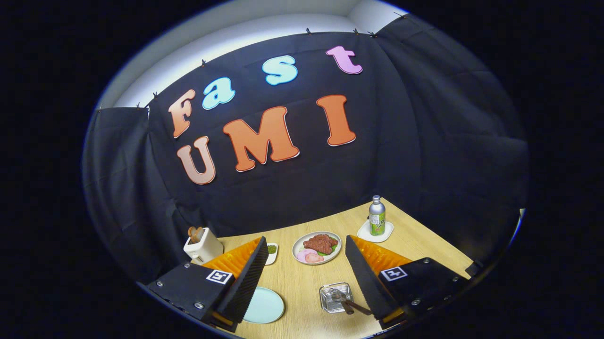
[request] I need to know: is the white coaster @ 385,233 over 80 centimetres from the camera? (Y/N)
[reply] N
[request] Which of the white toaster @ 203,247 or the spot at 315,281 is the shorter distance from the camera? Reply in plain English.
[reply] The spot at 315,281 sits closer.
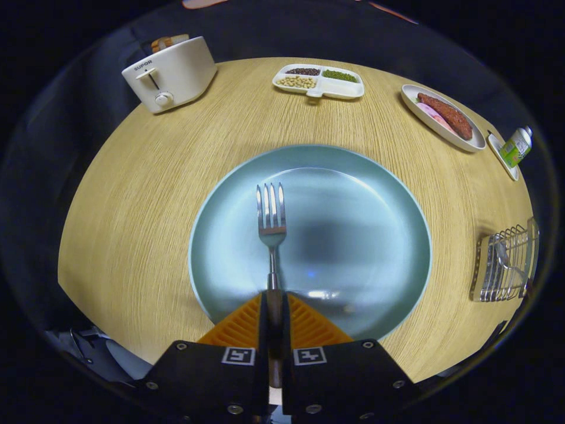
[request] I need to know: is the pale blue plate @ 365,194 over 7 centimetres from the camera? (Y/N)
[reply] Y
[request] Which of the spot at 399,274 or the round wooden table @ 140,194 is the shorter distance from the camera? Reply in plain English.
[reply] The spot at 399,274 sits closer.
